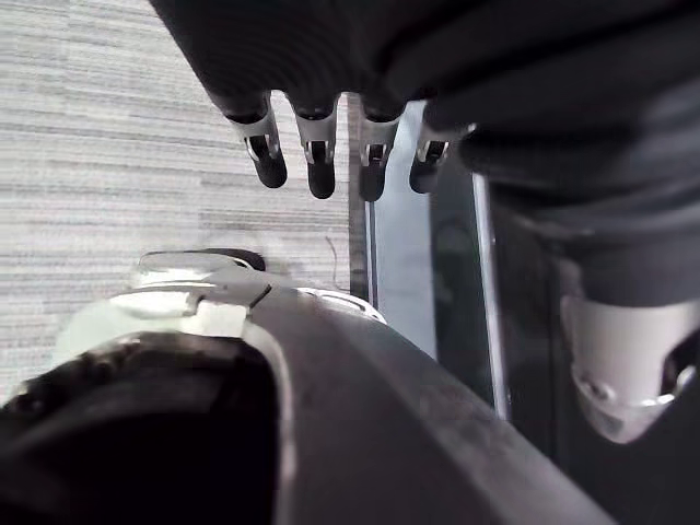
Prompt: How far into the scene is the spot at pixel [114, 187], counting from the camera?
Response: 49.5 cm.

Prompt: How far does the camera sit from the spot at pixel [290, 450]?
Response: 6.1 cm.

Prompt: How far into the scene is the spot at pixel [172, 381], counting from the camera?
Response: 9.1 cm.

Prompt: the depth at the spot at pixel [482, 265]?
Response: 52.4 cm.

